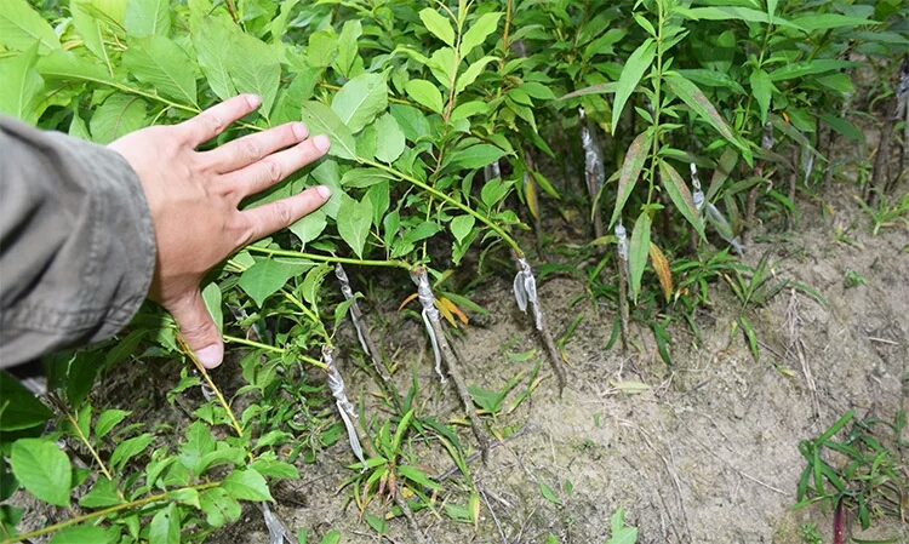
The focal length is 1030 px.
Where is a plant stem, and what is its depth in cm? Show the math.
Location: (449, 201)
Edge pixels: (356, 158), (522, 251)
Apparent span = √((522 − 356)² + (251 − 158)²) = 190 px
Actual span ≈ 17.5 cm
Depth = focal length × actual span / apparent span = 1030 × 17.5 / 190 = 94.9 cm
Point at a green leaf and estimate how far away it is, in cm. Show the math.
Location: (632, 171)
Edge pixels: (610, 227), (646, 131)
Apparent span = √((646 − 610)² + (227 − 131)²) = 103 px
Actual span ≈ 9.3 cm
Depth = focal length × actual span / apparent span = 1030 × 9.3 / 103 = 93.0 cm
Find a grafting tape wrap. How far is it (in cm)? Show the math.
Location: (342, 404)
Edge pixels: (324, 345), (364, 470)
Apparent span = √((364 − 324)² + (470 − 345)²) = 131 px
Actual span ≈ 12.0 cm
Depth = focal length × actual span / apparent span = 1030 × 12.0 / 131 = 94.4 cm
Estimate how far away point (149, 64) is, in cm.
79.5
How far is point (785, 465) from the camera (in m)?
1.117
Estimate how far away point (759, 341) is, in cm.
117.8
